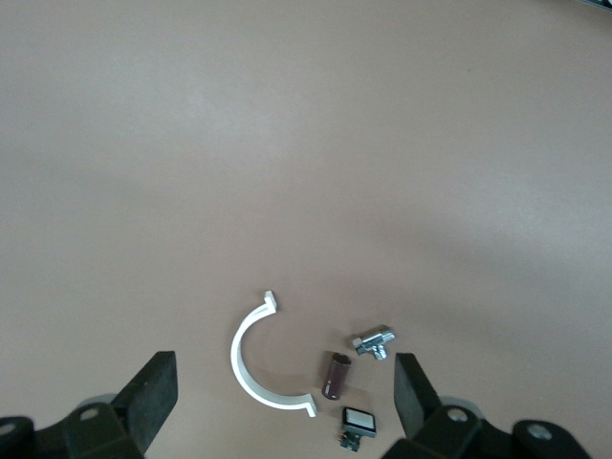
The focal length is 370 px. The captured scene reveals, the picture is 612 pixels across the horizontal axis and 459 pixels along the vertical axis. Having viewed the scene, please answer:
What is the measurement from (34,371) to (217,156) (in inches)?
17.87

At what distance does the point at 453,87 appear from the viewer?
0.48 metres

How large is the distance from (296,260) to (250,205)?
103 mm

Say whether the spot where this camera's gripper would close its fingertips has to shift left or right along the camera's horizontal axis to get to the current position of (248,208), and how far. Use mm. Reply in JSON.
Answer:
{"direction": "left", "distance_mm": 76}

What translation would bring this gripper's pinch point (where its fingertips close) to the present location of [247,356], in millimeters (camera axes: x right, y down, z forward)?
(-84, 124, 397)

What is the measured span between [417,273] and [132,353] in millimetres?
449

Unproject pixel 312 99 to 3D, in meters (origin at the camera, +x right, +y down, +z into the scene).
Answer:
(0.004, -0.179, 0.496)

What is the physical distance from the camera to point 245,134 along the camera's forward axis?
19.98 inches

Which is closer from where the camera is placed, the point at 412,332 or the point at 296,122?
the point at 296,122

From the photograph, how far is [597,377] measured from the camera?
1.776ft

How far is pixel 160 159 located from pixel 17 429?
0.47 meters

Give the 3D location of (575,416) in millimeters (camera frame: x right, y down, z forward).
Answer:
(400, 275, 553)

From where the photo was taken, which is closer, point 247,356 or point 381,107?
point 381,107

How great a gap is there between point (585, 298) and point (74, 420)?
2.046 ft

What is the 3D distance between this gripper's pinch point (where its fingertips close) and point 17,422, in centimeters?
9.4

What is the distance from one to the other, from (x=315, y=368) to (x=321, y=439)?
0.399 ft

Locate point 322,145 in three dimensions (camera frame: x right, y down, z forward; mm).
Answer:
(19, -120, 505)

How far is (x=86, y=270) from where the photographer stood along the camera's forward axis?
55.1 centimetres

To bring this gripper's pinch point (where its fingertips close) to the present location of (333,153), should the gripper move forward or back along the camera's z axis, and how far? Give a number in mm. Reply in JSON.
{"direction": "forward", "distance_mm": 342}

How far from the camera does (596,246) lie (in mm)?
510

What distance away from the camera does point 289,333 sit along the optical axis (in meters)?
0.55

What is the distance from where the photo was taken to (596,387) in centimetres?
54.4

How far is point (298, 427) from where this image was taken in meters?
0.58

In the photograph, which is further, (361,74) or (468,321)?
(468,321)

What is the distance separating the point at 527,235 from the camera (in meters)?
0.51
